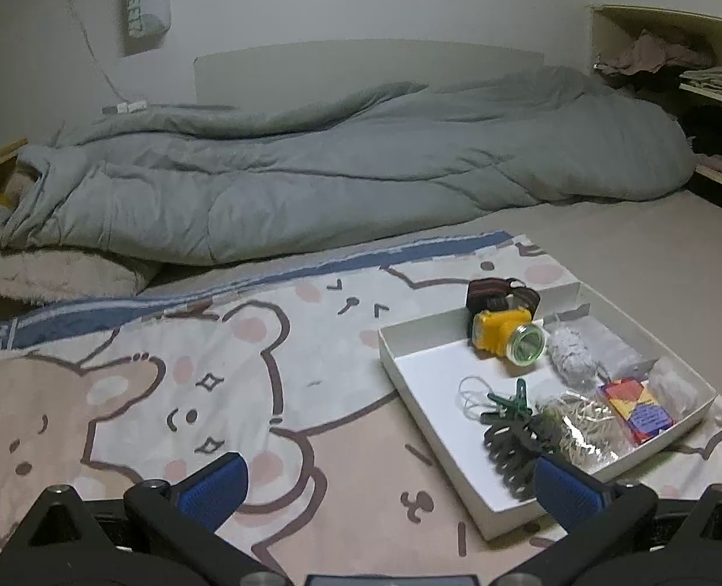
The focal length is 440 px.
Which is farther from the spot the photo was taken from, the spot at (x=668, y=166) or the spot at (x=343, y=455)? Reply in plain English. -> That's the spot at (x=668, y=166).
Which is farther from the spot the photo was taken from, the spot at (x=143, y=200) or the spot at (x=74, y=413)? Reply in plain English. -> That's the spot at (x=143, y=200).
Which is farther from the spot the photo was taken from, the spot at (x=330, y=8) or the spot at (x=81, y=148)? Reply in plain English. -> That's the spot at (x=330, y=8).
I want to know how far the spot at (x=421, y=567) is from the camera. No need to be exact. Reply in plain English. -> About 0.30 meters from the camera.
